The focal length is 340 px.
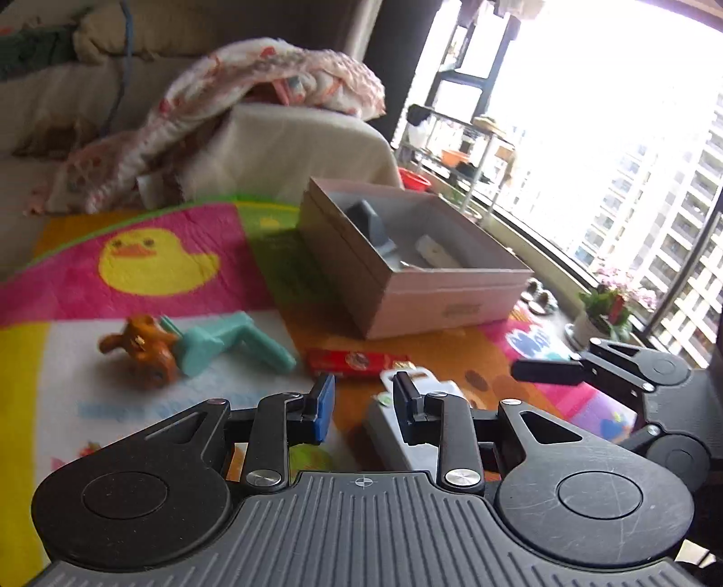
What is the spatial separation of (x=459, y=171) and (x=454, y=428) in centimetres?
230.6

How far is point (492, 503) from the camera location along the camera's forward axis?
5.4 centimetres

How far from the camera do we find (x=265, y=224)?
0.386 meters

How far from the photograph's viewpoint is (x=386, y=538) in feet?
0.149

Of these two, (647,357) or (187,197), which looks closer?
(647,357)

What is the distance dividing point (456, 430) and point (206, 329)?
0.560 ft

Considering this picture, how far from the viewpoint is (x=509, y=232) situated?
2.154m

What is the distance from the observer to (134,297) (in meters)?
0.224

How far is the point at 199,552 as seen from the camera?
39 mm

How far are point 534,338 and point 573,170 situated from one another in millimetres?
2256

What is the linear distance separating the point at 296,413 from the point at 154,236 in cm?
30.0

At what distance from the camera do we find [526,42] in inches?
71.53

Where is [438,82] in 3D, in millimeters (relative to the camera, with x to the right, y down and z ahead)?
(722, -2026, 2665)

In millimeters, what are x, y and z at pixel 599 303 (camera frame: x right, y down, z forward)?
(1178, 29, 1374)

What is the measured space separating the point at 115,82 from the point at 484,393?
1095 millimetres

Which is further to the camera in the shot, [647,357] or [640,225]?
[640,225]

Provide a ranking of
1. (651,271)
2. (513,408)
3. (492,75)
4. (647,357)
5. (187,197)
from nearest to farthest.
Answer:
(513,408)
(647,357)
(187,197)
(651,271)
(492,75)

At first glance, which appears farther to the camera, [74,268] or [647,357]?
[74,268]

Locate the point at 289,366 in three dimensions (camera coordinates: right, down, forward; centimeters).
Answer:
(-4.8, 4.6, 21.6)

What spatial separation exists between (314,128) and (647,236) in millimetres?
2225

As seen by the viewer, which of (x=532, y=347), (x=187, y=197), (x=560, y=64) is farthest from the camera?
(x=560, y=64)

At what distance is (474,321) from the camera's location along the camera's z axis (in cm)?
33.5

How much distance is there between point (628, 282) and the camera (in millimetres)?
1281
